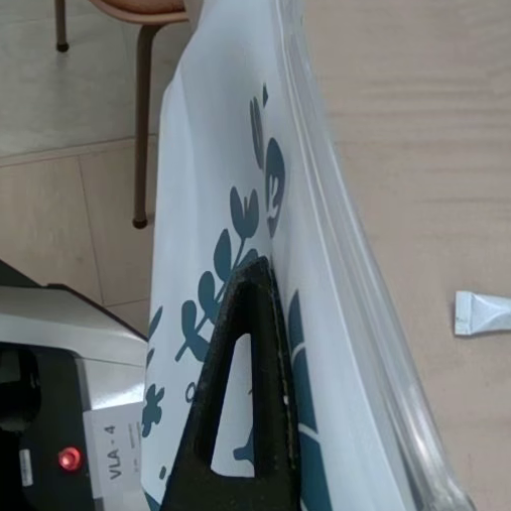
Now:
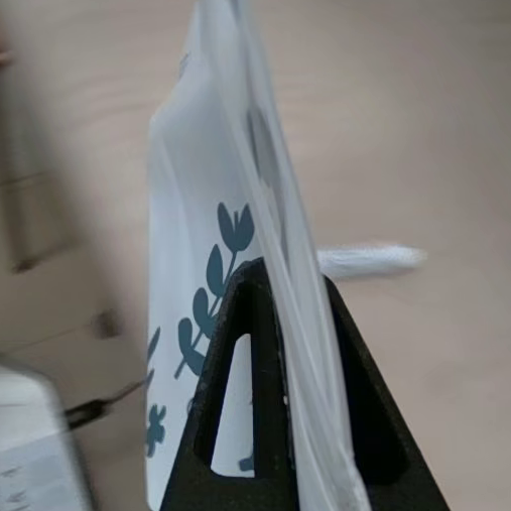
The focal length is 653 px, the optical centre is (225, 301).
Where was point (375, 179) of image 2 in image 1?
out of view
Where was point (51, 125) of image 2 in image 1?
hidden
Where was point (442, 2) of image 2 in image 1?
out of view
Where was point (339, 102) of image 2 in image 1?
out of view
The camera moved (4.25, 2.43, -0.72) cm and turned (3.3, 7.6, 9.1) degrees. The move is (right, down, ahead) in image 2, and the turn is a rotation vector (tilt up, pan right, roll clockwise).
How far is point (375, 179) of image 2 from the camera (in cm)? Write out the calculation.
Same point in image 1: out of view, so can't triangulate
Estimated depth ≈ 34.9 cm
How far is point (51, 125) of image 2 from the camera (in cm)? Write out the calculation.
Same point in image 1: hidden, so can't triangulate
Estimated depth ≈ 36.1 cm
